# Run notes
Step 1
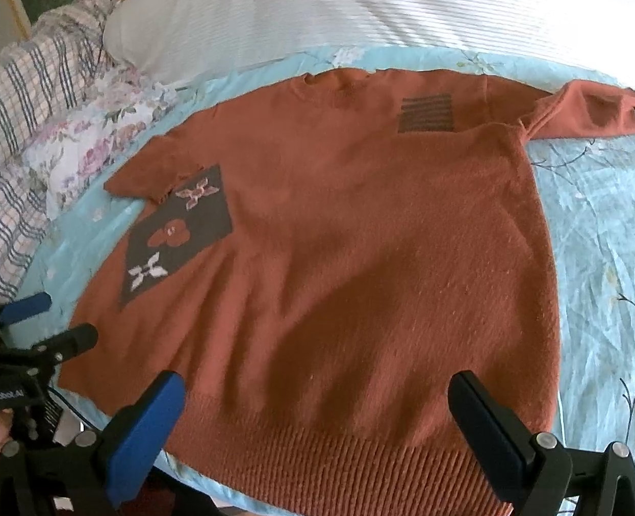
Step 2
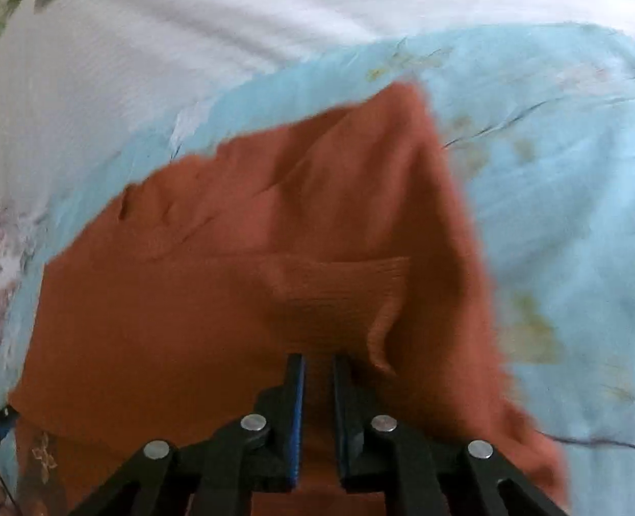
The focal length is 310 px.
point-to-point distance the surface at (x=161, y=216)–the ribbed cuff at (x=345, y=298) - 6 in
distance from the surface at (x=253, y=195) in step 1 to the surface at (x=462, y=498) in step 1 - 13 in
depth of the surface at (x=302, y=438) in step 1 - 6 in
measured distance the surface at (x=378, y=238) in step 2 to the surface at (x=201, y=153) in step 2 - 9 in
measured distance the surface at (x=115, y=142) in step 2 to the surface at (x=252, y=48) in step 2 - 9 in
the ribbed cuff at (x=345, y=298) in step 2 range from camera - 5 in
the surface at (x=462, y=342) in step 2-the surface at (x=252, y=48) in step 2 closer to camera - the surface at (x=462, y=342) in step 2
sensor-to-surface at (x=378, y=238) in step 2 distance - 5 in
